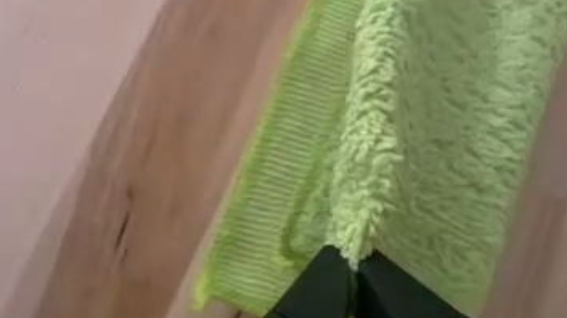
Q1. So how far is the surface at (111, 2) from the surface at (442, 13)? A rough figure will do.
A1. approximately 10 centimeters

Q2. Which of the surface at (111, 2) and the surface at (432, 130) is at the greater distance from the camera?
A2. the surface at (111, 2)

Q3. Estimate depth: the surface at (230, 97). A rough figure will do.
A3. approximately 17 centimeters

